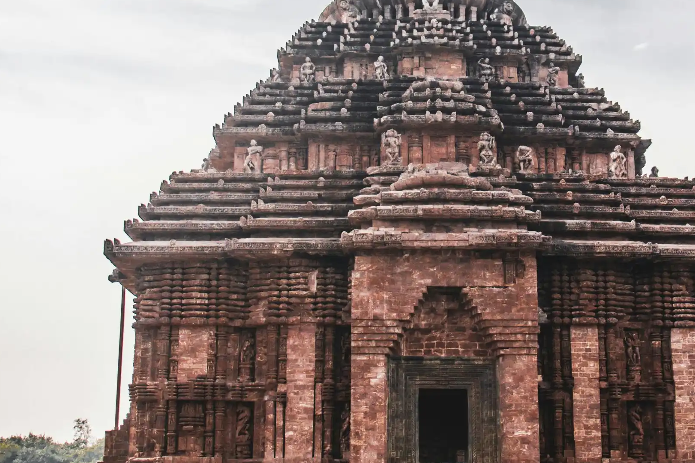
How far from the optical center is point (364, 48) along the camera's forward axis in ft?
85.2

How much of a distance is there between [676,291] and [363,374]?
245 inches

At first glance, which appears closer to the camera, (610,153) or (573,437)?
(573,437)

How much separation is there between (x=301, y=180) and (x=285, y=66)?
7.76 metres

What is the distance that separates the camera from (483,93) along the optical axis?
22589 mm

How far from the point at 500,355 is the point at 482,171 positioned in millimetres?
3861

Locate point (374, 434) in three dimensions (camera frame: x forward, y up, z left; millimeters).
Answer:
(17237, -3412, -458)

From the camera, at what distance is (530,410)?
17270mm

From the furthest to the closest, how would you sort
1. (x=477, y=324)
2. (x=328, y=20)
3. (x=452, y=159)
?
(x=328, y=20) > (x=452, y=159) > (x=477, y=324)

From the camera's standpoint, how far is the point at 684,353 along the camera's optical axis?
60.9ft

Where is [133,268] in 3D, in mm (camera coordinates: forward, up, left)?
(19623, -699, 4039)

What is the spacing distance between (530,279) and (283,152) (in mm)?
7778

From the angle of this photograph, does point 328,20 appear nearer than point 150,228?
No

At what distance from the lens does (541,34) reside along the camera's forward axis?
27146 millimetres

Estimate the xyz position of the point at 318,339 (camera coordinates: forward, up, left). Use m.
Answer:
(18.49, -1.95, 0.52)

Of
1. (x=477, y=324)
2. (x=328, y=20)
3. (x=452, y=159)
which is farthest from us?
(x=328, y=20)

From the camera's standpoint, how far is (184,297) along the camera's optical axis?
62.0 feet

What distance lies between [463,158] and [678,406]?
268 inches

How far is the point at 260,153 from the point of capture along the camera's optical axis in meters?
22.3

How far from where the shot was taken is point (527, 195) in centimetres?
1966

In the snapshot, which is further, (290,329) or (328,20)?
(328,20)

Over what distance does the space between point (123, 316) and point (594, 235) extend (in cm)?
1125

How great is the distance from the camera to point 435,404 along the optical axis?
20.6 metres
